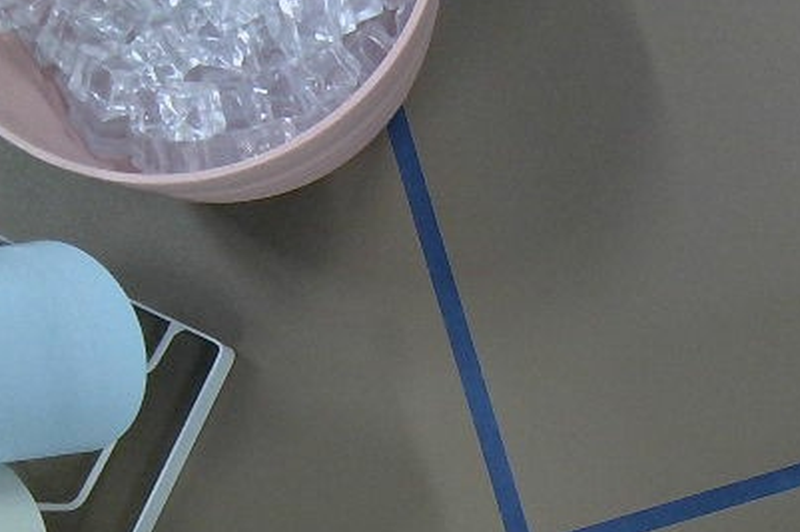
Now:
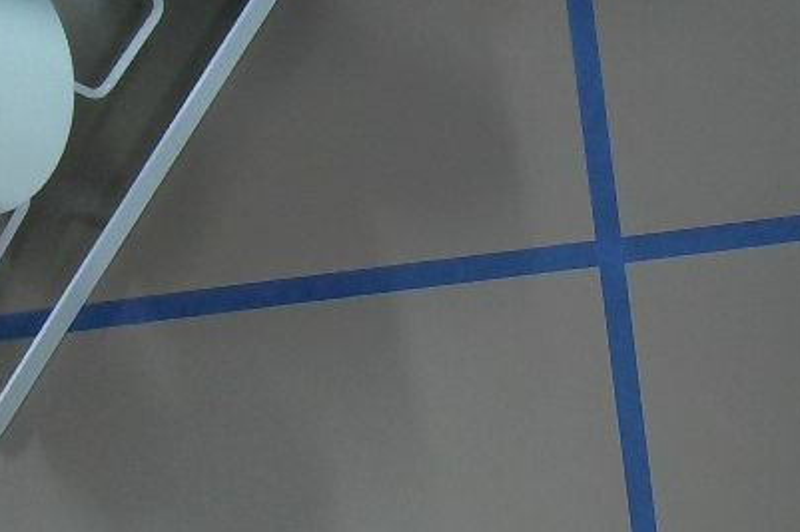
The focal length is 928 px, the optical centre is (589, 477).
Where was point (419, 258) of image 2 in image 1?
out of view
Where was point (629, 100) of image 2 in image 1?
[520, 429]
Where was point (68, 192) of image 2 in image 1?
out of view
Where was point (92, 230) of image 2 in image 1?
out of view
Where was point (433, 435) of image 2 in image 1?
out of view
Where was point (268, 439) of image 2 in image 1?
out of view
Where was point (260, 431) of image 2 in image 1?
out of view
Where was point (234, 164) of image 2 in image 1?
out of view
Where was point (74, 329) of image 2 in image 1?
out of view
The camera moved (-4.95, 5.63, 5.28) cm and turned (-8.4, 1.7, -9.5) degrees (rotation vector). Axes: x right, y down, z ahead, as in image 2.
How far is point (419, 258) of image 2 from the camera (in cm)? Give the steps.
Match in image 1: out of view, so can't triangulate
Depth: about 36.0 cm
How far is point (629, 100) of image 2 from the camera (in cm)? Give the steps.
Match in image 1: (520, 429)
Lens distortion: small
With the camera's turn undone = (520, 429) rotated by (8.4, -1.7, 9.5) degrees = (511, 277)
Disparity in y = 277 - 100 = 177 px
Pixels from centre = 277 - 477 = -200 px
Depth = (focal length * move down - pixels from centre * move ahead) / disparity = (928 * 5.63 - (-200) * 5.28) / 177 = (5224.64 - (-1056)) / 177 = 6280.64 / 177 = 35.5 cm
